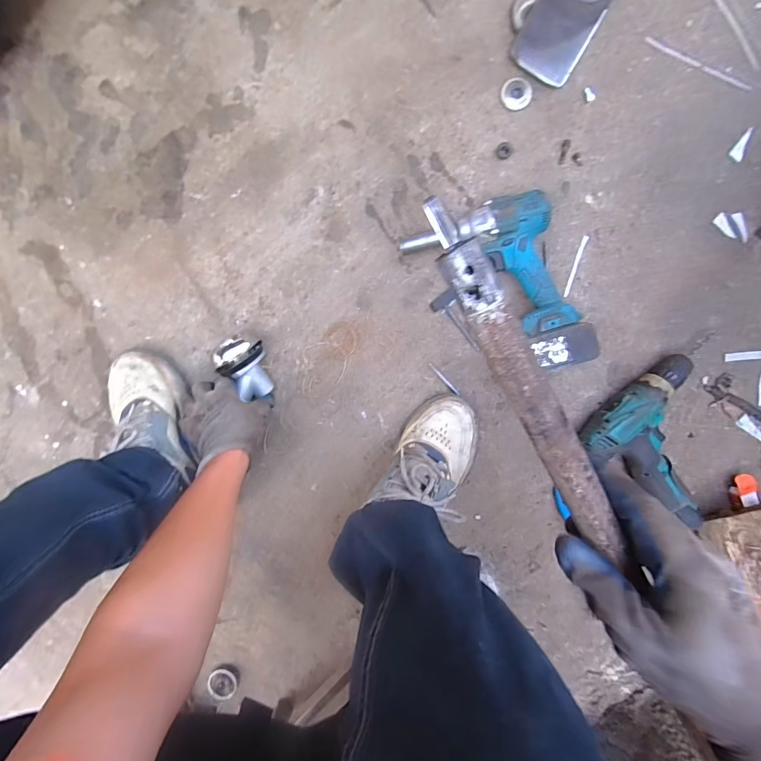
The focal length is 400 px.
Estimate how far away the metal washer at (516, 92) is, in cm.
56.3
